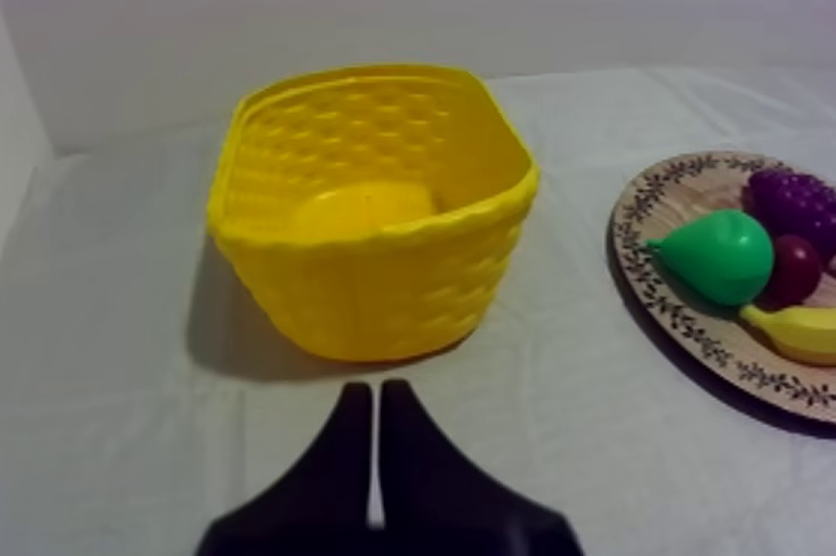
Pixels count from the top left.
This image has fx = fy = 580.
Judging by the image, how wide do you think the yellow basket is (cm)? Roughly is fine. Number only. 18
Tell me the distance between the round wooden board located at x=690, y=185 and the pear located at x=716, y=251. (in cm) Roughly is fine. Number only. 16
